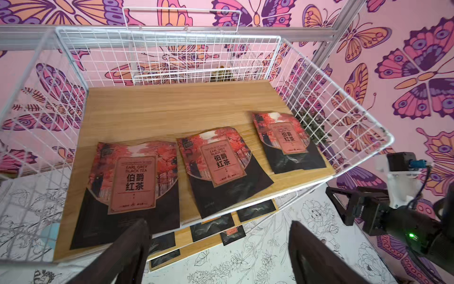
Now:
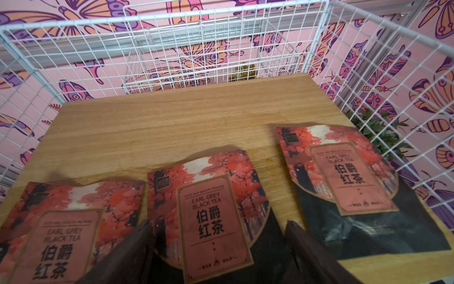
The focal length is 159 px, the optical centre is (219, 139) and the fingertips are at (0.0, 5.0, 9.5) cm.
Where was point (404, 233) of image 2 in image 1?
[309, 161]
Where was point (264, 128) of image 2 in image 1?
[244, 113]
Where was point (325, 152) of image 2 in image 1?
[277, 126]
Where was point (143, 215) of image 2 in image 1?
[179, 160]
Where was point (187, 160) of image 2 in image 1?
[200, 131]
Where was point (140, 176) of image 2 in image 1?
[171, 139]
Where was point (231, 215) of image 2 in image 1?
[232, 157]
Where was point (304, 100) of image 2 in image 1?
[266, 97]
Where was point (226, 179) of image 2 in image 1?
[227, 141]
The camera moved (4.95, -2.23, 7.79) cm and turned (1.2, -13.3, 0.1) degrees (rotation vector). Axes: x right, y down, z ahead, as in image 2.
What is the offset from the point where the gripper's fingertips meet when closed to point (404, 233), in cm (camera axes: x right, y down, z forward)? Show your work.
Match in image 1: (309, 161)
Lens distortion: small
Corrected for the turn = (309, 161) rotated by (-1.2, 13.3, -0.1) degrees = (367, 169)
Parallax in y = 169 - 233 = -64 px
Pixels from centre = 169 - 139 = 30 px
Depth = (focal length · move down - pixels from centre · move ahead) / parallax = (159 · (-2.23) - 30 · 7.79) / (-64) = (-354.57 - 233.7) / (-64) = -588.27 / (-64) = 9.2 cm
Right of the camera ≈ 10.7 cm
Down from the camera ≈ 5.1 cm
From the fingertips = (right, down, depth) - fingertips = (10.7, 5.1, 9.2) - (0.0, 5.0, 9.5) = (10.7, 0.1, -0.3) cm
Is that point where the fingertips would close? no
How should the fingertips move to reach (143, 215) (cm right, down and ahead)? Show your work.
Match in image 1: (179, 160)
Lens distortion: small
Corrected for the turn = (179, 160) rotated by (-1.2, 13.3, -0.1) degrees = (217, 163)
Parallax in x = 217 - 143 = 74 px
Pixels from centre = 217 - 219 = -2 px
Depth = (focal length · move right - pixels from centre · move ahead) / parallax = (159 · 4.95 - (-2) · 7.79) / 74 = (787.05 - (-15.58)) / 74 = 802.63 / 74 = 10.8 cm
Right of the camera ≈ -5.2 cm
Down from the camera ≈ 4.9 cm
From the fingertips = (right, down, depth) - fingertips = (-5.2, 4.9, 10.8) - (0.0, 5.0, 9.5) = (-5.2, -0.1, 1.3) cm
Is that point where the fingertips would close? no
